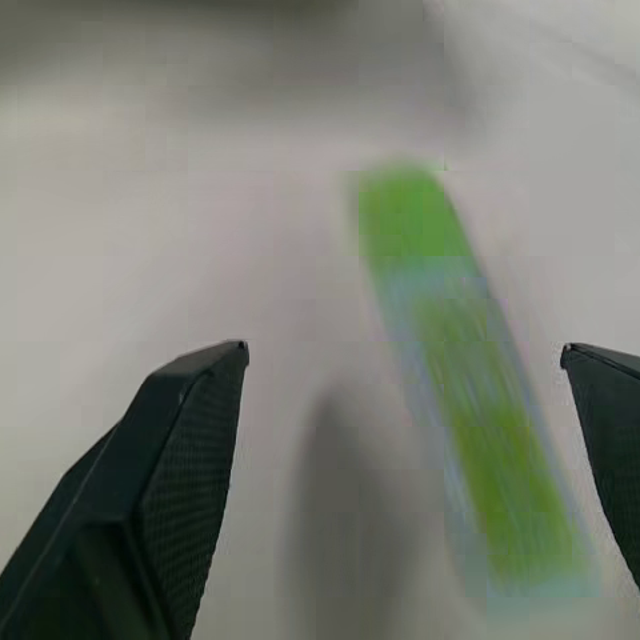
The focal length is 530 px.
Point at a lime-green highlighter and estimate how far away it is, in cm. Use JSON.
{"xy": [516, 539], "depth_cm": 11.1}
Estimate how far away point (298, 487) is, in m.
0.11
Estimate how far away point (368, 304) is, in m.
0.14
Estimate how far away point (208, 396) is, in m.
0.08
